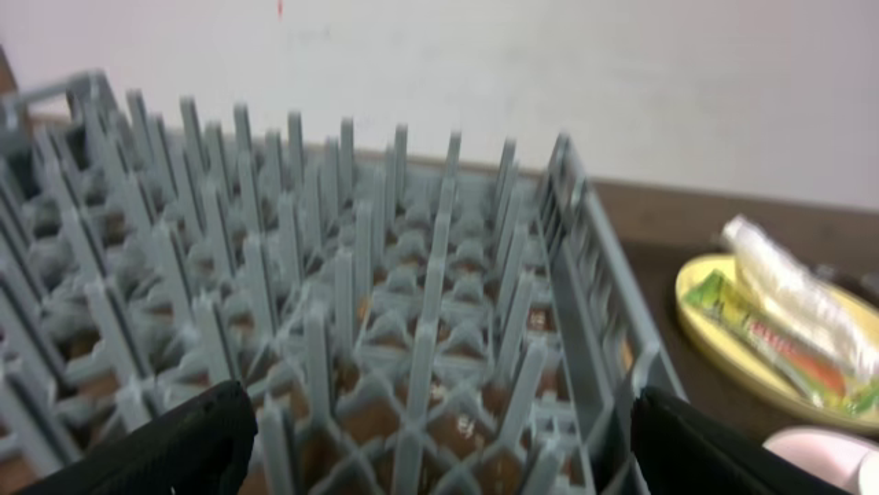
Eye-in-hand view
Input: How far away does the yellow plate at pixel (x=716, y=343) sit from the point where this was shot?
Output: 34.9 centimetres
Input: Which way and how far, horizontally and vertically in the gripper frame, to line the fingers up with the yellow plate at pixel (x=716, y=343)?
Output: 21.5 centimetres to the right and 14.8 centimetres down
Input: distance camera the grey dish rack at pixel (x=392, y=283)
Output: 35.9 centimetres
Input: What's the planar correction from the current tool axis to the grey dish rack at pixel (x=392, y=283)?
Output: 4.1 centimetres to the left and 11.1 centimetres down
